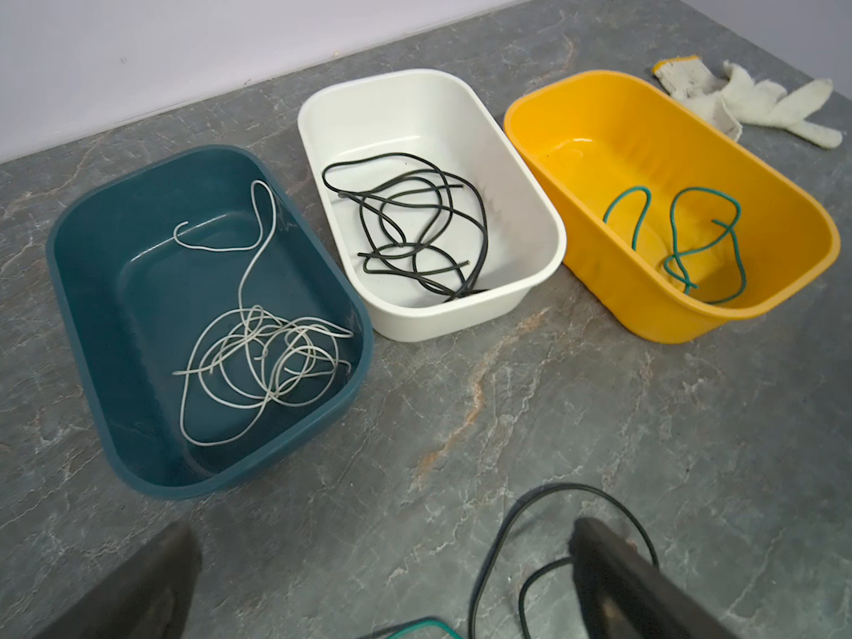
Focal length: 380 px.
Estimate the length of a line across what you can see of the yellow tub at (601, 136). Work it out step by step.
Real size ≈ 17.0 cm
Edges: (576, 275), (723, 135)
Size in pixels = sqrt((723 - 576)^2 + (275 - 135)^2) = 203 px
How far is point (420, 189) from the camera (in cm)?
37.2
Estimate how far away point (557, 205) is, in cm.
30.3
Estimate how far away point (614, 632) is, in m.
0.080
